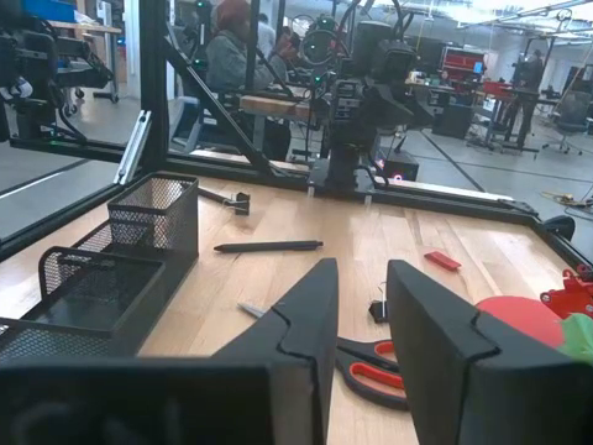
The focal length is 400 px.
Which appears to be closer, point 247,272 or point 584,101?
point 247,272

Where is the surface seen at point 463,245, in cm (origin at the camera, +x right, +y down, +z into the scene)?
(26.5, 3.6, 60.6)

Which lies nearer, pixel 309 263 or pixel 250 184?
pixel 309 263

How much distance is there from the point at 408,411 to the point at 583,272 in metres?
0.190

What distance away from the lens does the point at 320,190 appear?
75.1 centimetres

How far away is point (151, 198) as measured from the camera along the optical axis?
1.408 feet

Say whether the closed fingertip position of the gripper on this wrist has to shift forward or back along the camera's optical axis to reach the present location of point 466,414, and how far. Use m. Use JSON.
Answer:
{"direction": "back", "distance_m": 0.048}

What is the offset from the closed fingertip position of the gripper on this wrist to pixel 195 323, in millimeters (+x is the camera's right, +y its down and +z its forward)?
(-111, 75, 265)

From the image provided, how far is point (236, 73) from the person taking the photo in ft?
7.816

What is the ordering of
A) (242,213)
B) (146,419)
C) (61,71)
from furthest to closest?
(61,71), (242,213), (146,419)

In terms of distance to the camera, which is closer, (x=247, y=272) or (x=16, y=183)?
(x=247, y=272)

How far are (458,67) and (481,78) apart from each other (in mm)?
257

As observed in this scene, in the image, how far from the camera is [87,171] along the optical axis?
3.396 m

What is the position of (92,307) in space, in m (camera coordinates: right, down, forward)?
(-0.185, 0.077, 0.372)

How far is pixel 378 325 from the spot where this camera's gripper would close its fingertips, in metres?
0.305

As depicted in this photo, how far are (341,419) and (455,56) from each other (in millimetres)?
4262

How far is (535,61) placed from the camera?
3.704 meters

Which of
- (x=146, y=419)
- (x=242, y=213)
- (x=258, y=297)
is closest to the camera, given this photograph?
(x=146, y=419)

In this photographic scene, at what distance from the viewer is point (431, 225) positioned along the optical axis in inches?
26.49

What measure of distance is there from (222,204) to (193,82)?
24.9 centimetres

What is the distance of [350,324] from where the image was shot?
39.1cm

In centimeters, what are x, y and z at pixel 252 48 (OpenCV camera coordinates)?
(-24.3, -97.7, 223.5)

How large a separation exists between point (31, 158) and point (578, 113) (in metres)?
5.139

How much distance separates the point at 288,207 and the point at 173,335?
0.366 m

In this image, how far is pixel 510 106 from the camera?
3868 millimetres

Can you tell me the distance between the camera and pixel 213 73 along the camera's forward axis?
240.1cm

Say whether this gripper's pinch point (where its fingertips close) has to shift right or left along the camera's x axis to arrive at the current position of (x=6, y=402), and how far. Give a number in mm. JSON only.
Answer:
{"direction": "left", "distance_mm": 42}
